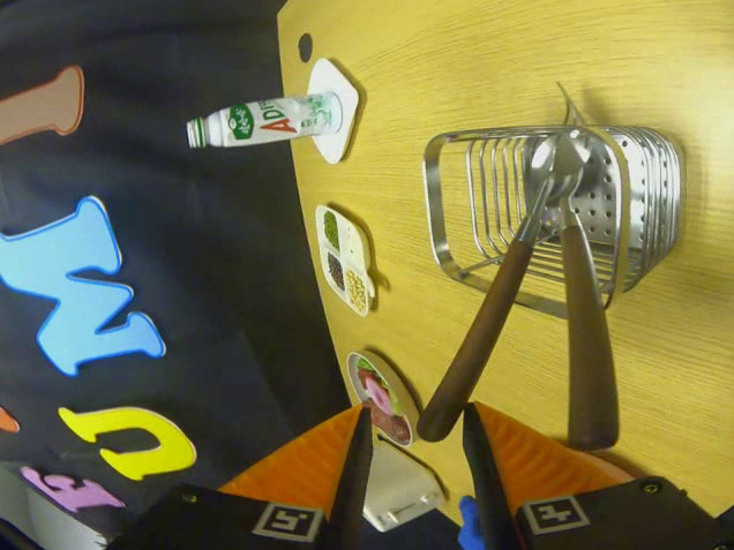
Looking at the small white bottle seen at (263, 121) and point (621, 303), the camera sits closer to point (621, 303).
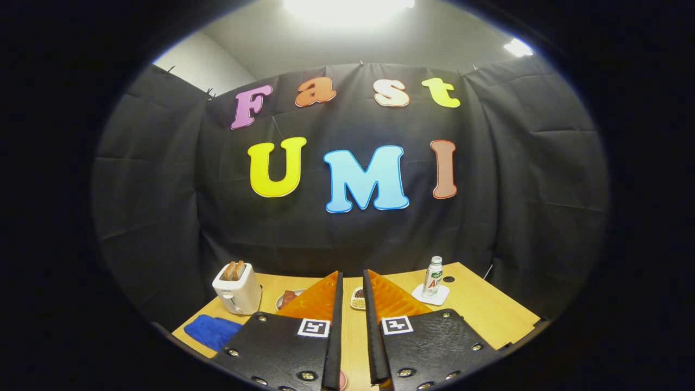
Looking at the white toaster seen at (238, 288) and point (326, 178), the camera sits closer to the white toaster seen at (238, 288).
